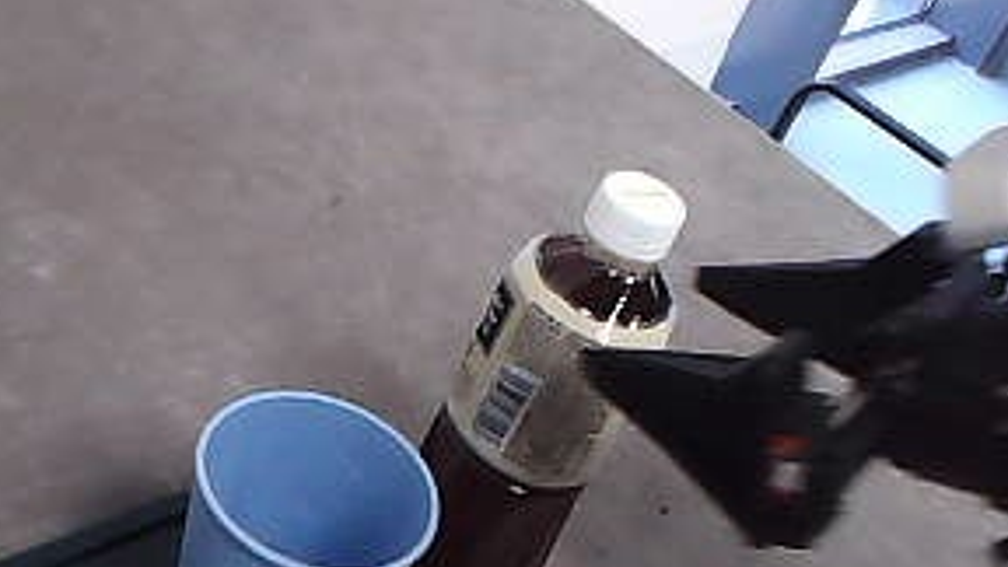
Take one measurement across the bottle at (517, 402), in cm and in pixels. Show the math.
Physical span ≈ 5.7 cm
Edges: (461, 371), (599, 447)
Apparent span = √((599 − 461)² + (447 − 371)²) = 158 px
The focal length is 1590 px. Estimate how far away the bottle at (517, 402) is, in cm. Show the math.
Depth = focal length × physical span / apparent span = 1590 × 5.7 / 158 = 57.4 cm
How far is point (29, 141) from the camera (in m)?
0.821
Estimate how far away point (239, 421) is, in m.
0.541
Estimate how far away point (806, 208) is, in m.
1.030
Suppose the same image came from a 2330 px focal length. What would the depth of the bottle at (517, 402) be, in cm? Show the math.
Depth = focal length × physical span / apparent span = 2330 × 5.7 / 158 = 84.1 cm
